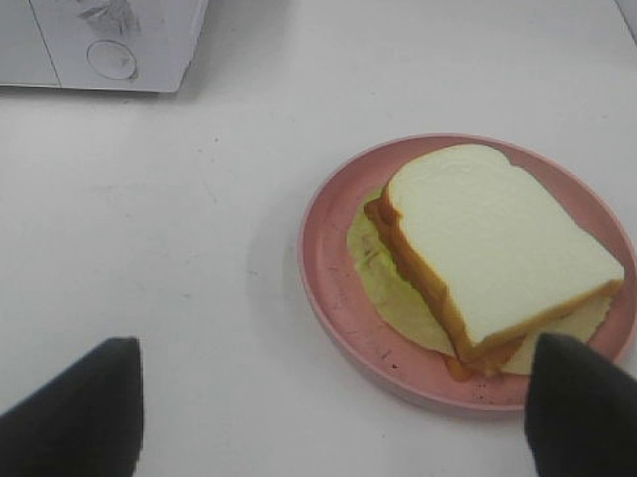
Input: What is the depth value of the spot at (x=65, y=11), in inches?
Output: 18.1 in
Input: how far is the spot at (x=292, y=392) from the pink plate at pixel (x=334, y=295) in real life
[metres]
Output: 0.065 m
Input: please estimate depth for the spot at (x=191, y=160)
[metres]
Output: 0.489 m
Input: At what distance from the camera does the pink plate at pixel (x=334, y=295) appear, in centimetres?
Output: 40.6 cm
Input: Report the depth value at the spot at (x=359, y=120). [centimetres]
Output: 51.9 cm
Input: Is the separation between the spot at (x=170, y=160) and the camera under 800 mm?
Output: yes
